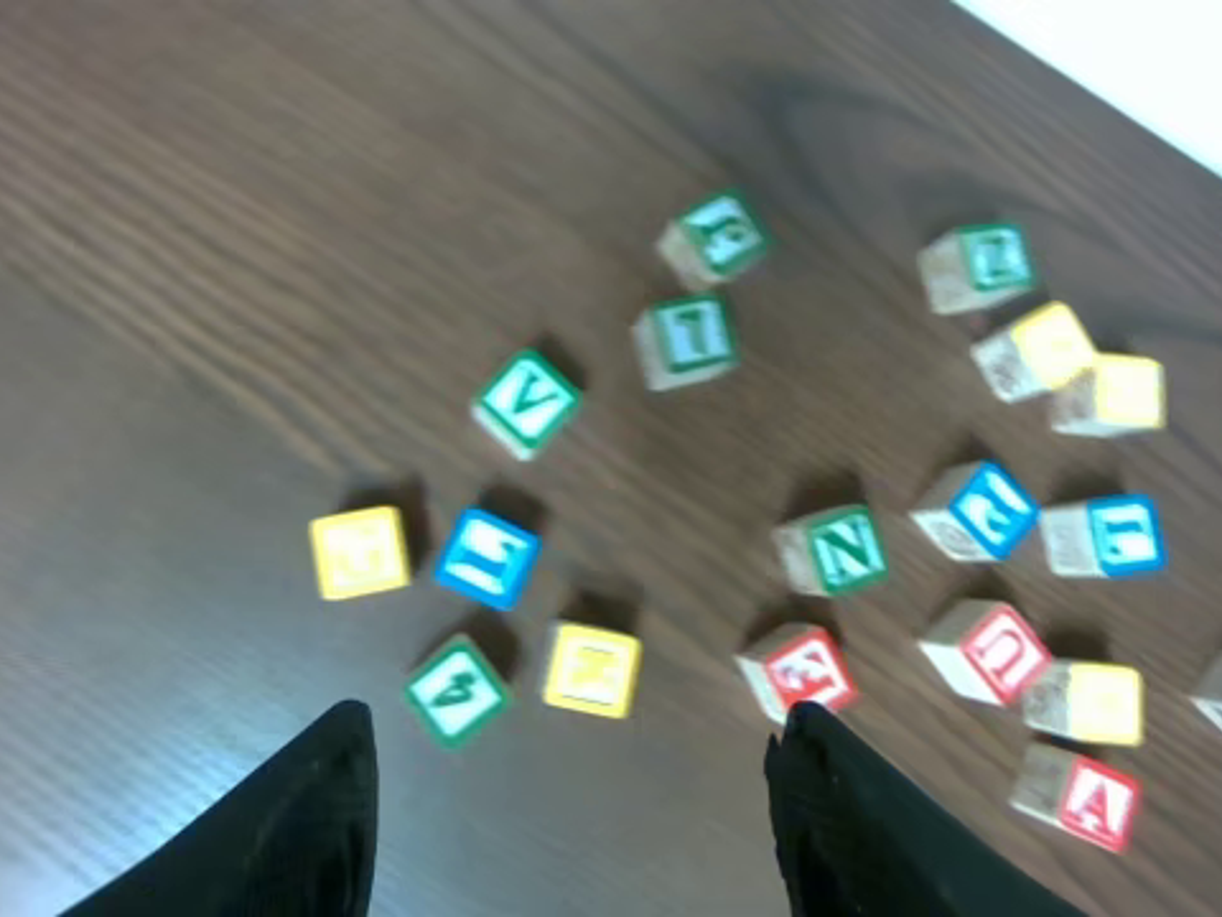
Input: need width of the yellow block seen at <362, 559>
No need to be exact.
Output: Roughly 3 cm.
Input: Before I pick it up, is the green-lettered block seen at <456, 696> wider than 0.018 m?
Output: Yes.
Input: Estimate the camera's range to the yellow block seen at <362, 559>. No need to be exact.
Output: The depth is 30 cm.
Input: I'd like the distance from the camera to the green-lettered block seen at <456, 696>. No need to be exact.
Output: Looks like 30 cm.
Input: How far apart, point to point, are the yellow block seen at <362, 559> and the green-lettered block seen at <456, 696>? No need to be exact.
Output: It comes to 6 cm.
